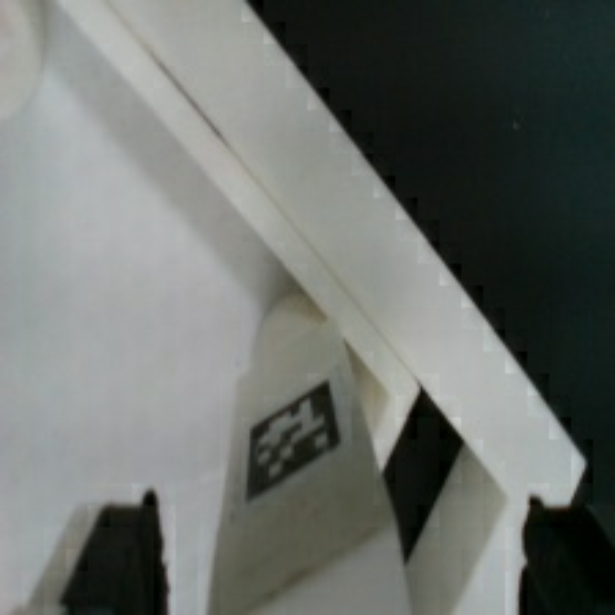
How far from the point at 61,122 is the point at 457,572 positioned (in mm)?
152

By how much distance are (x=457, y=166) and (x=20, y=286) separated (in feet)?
0.487

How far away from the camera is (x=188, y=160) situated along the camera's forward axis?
14.1 cm

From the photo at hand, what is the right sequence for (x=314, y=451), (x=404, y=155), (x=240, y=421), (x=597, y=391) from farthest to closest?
(x=597, y=391) → (x=404, y=155) → (x=240, y=421) → (x=314, y=451)

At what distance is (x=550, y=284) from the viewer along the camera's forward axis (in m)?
0.163

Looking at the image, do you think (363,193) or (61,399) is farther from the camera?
(61,399)

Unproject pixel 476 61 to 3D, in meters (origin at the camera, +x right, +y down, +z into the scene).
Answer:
(0.056, -0.047, 0.149)

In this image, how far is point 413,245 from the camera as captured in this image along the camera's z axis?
125 millimetres

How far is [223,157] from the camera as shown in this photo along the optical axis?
0.383 ft

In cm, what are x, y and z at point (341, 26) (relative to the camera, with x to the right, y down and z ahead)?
(1.0, -5.1, 14.3)

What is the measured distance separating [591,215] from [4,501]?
21.9cm

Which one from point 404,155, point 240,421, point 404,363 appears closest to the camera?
point 240,421

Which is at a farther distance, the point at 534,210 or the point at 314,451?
the point at 534,210

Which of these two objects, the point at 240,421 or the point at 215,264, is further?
the point at 215,264

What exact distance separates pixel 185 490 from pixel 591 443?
159mm

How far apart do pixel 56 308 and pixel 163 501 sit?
51 mm

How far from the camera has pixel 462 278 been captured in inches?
6.27

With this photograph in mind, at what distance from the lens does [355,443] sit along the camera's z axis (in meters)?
0.081

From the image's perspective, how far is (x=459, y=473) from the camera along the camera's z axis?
0.163m

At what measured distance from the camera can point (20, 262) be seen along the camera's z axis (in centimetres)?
14.0

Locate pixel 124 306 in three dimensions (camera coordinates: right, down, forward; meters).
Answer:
(-0.063, 0.001, 0.145)

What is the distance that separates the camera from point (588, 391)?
17.1 centimetres

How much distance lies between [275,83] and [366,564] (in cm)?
7.7
